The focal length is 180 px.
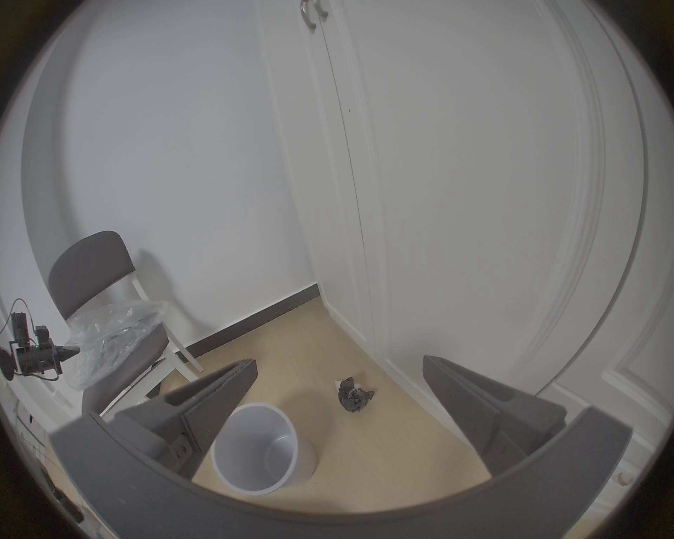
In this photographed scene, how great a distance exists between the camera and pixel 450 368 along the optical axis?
0.069 metres

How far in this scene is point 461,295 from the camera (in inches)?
9.04

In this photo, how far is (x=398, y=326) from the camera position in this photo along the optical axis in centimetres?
40.6

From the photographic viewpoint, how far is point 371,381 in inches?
24.14

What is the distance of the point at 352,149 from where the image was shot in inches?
11.34

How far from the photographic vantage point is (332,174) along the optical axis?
0.374m

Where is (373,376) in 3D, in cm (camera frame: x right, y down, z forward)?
(13.9, 40.7, 62.9)

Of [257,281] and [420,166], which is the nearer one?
[420,166]

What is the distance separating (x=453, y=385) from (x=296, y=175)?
62.2cm

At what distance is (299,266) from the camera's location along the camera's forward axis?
1001mm

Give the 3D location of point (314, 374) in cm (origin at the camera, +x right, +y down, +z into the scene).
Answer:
(-9.3, 42.9, 67.8)

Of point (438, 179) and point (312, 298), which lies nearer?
point (438, 179)

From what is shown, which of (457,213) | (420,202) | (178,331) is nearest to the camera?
(457,213)

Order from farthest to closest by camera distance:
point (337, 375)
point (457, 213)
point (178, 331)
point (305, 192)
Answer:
point (178, 331)
point (337, 375)
point (305, 192)
point (457, 213)

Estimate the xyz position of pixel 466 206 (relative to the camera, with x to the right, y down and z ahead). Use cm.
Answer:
(15.1, -7.4, 17.6)

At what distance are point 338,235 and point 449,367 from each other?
432mm

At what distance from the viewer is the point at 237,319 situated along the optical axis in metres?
0.899

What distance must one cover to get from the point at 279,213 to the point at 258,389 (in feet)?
2.646

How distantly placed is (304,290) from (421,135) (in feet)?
3.221

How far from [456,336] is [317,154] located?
1.569 ft

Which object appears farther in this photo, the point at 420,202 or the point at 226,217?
the point at 226,217

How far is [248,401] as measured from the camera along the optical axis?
586mm

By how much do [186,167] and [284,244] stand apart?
0.578 meters
